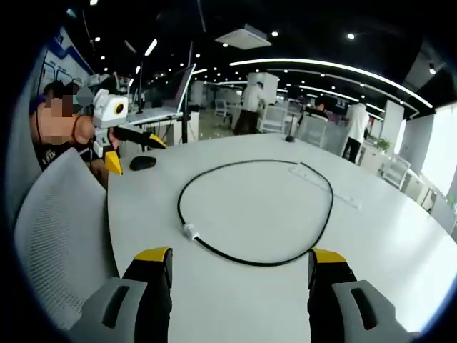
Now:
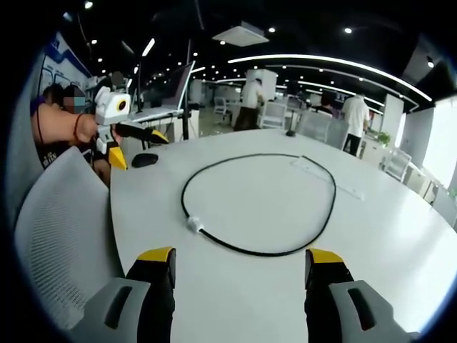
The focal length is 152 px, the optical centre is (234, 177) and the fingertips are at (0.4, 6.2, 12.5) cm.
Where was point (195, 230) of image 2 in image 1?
[191, 237]
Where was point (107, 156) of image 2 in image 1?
[103, 160]
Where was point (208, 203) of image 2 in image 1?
[204, 210]
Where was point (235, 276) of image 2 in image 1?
[229, 286]
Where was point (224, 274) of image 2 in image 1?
[218, 283]
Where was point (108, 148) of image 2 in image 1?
[104, 152]
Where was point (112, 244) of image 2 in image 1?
[108, 247]
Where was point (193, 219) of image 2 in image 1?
[188, 227]
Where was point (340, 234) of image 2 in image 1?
[338, 242]
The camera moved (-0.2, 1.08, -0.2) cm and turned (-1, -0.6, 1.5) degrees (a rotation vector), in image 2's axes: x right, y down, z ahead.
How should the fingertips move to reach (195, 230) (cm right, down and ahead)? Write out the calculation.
Match in image 1: (191, 237)
Lens distortion: small
With the camera's turn undone = (191, 237) rotated by (1, 0.6, -1.5) degrees = (195, 235)
Shift in y = 235 − 230 = 5 px, too small to triangulate
Estimated depth ≈ 25.0 cm
Right of the camera ≈ -6.8 cm
Down from the camera ≈ 9.2 cm
Offset = (right, down, depth) − fingertips = (-6.8, 9.2, 25.0) − (0.4, 6.2, 12.5) = (-7.2, 3.0, 12.5) cm
Between the fingers? no
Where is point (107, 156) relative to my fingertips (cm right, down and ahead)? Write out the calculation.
Match in image 1: (103, 160)
Lens distortion: too large to triangulate
Estimated depth ≈ 18.8 cm
Right of the camera ≈ -21.5 cm
Down from the camera ≈ -3.5 cm
Offset = (right, down, depth) − fingertips = (-21.5, -3.5, 18.8) − (0.4, 6.2, 12.5) = (-21.9, -9.7, 6.3) cm
Between the fingers? no
